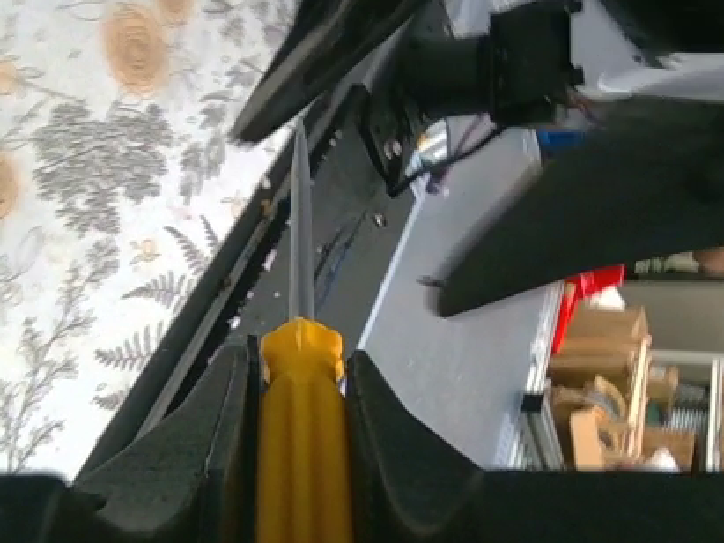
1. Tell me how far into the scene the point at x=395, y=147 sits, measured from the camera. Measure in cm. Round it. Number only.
56
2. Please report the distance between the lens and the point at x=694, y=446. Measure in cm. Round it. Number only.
397
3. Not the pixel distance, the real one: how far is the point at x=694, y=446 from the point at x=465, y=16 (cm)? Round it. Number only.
377
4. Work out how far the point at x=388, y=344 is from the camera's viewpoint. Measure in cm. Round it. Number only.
58
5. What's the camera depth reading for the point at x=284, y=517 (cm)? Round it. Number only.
10
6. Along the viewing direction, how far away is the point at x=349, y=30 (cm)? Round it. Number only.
14
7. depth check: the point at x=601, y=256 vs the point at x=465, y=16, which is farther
point at x=465, y=16
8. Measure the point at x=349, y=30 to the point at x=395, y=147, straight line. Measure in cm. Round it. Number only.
42
